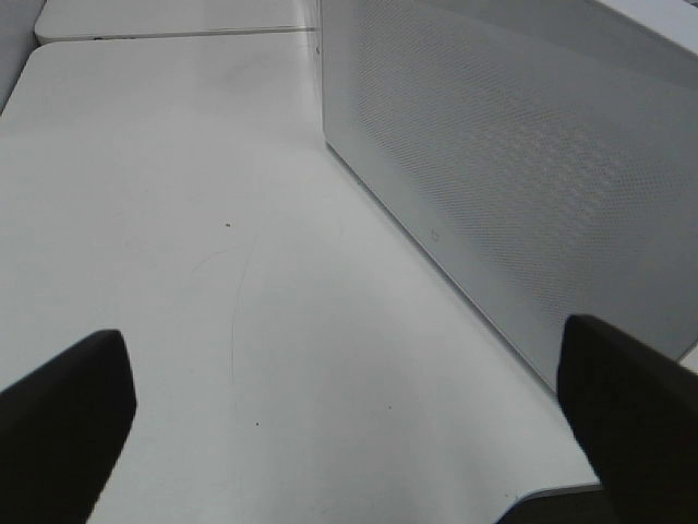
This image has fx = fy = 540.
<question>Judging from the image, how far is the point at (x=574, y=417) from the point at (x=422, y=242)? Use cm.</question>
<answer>33.9 centimeters</answer>
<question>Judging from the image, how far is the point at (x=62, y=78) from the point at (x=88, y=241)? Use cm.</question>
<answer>26.8 centimeters</answer>
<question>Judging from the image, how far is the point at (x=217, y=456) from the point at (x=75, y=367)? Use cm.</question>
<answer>27.6 centimeters</answer>
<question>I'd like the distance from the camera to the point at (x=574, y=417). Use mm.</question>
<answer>117 millimeters</answer>
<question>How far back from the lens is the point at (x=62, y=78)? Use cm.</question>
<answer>62.6 centimeters</answer>
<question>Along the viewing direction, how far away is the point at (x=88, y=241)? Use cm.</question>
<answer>46.5 centimeters</answer>
